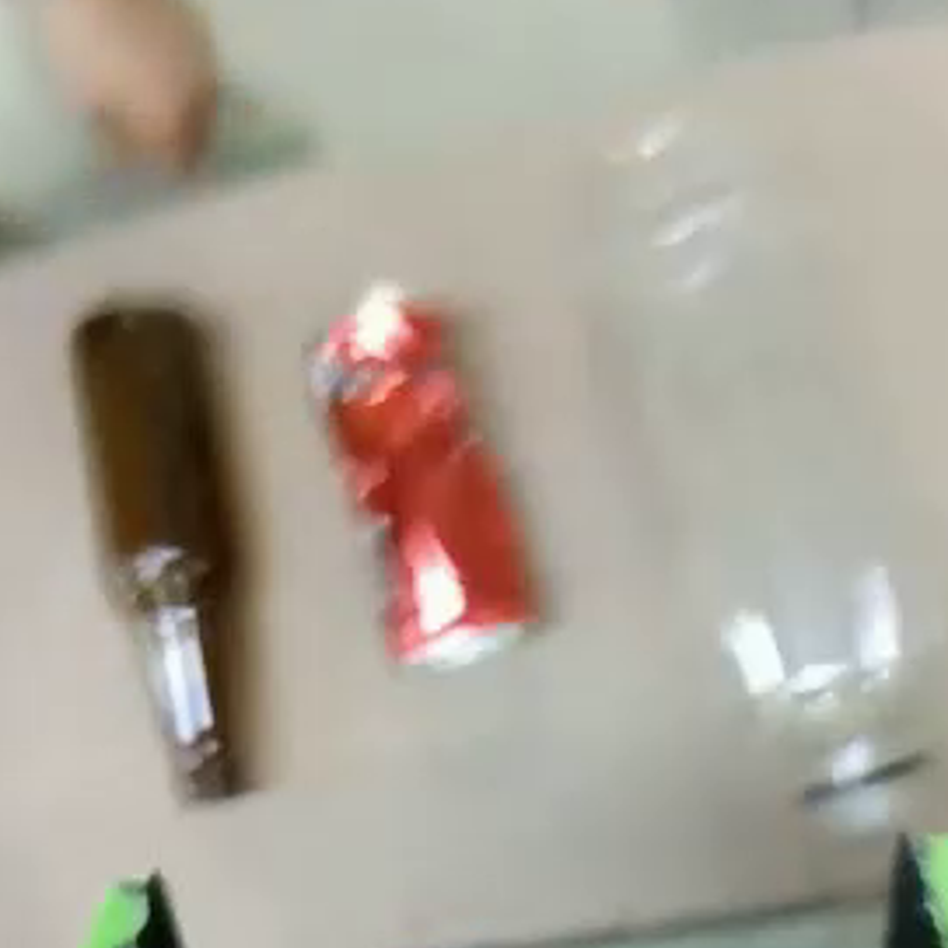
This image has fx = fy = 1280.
Width-wise, the brown bottle @ (134,355) comes in at 4.8 cm.
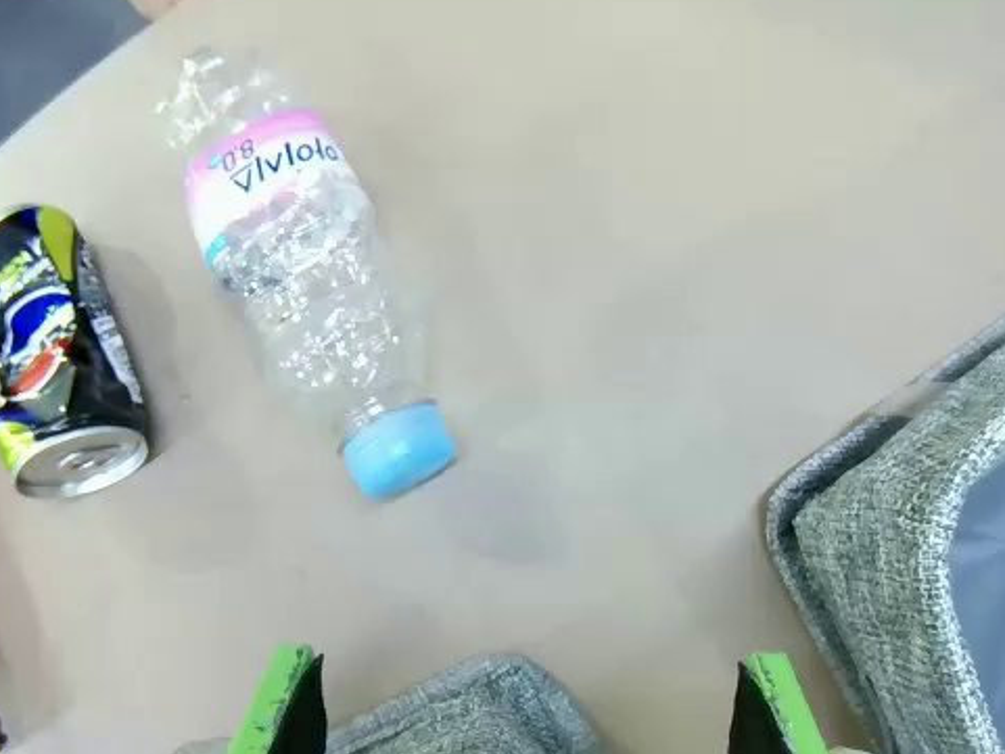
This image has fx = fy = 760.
Width-wise, the blue cap @ (406,448) comes in at 3.1 cm.
